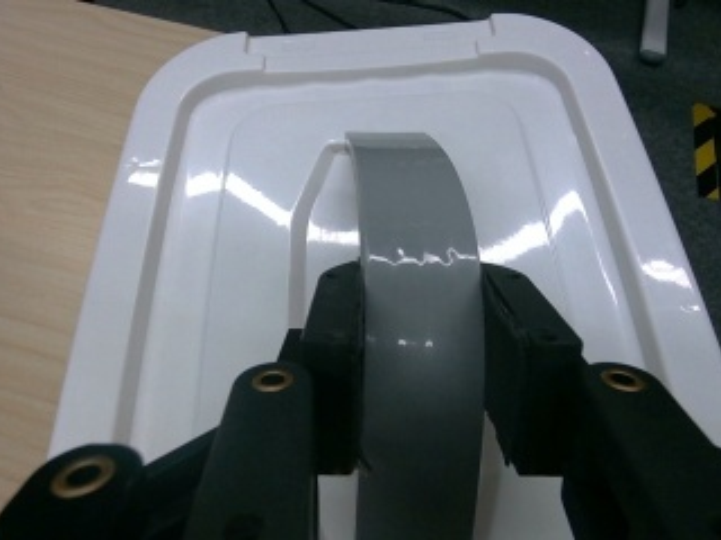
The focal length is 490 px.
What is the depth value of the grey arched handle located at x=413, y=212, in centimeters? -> 9.1
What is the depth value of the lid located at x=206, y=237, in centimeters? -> 14.5
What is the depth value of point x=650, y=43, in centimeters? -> 132.2
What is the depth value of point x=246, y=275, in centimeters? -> 13.3
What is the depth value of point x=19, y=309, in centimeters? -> 23.3
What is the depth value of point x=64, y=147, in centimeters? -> 28.6
